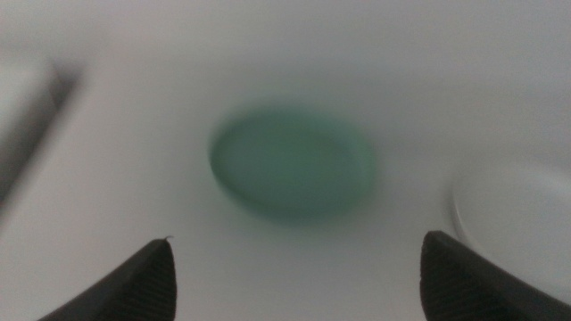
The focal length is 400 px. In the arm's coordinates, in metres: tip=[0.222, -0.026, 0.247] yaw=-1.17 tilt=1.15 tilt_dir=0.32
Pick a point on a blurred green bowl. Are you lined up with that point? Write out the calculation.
Blurred green bowl: at (293, 163)
Going straight down, the gripper lands: below the picture
Gap right in the picture ~ 0.050 m
Gap up in the picture ~ 0.284 m
Picture right, in the arm's axes = (cos(yaw), sin(yaw)) = (cos(-1.17), sin(-1.17)) = (0.390, -0.921)
Picture up, in the arm's axes = (-sin(yaw), cos(yaw)) = (0.921, 0.390)
Move = gap right * picture right + gap up * picture up = 0.050 * (0.390, -0.921) + 0.284 * (0.921, 0.390) = (0.281, 0.065) m
Goal = tip + move = (0.222, -0.026) + (0.281, 0.065) = (0.503, 0.039) m
Distance to move = sqrt(0.281**2 + 0.065**2) = 0.288 m
Lined up (within 0.02 m)? 0.288 >= 0.02, so no
